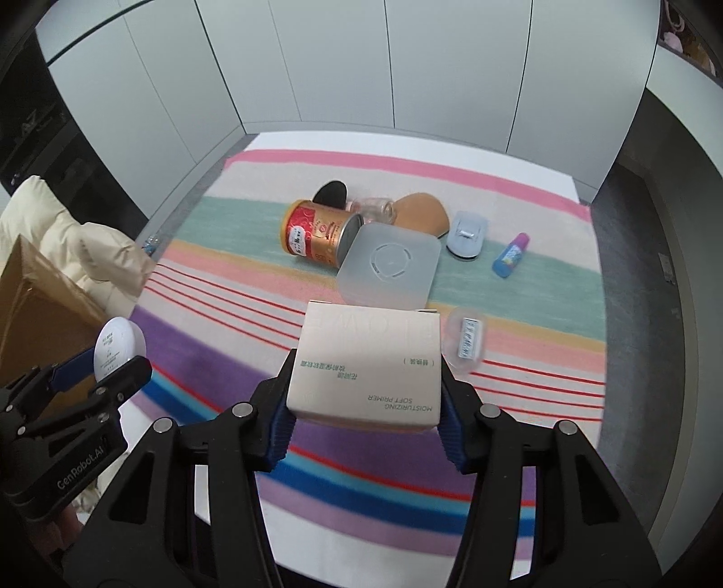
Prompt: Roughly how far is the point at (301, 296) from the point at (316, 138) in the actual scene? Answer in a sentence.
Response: As the crow flies, the point at (301, 296) to the point at (316, 138) is 11.1 in.

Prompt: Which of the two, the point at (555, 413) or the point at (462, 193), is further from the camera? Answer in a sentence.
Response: Given the point at (555, 413) and the point at (462, 193), the farther one from the lens is the point at (462, 193).

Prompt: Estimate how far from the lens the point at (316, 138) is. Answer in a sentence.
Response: By my estimate, the point at (316, 138) is 15.8 in from the camera.

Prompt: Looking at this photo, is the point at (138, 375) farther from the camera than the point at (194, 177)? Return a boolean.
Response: false

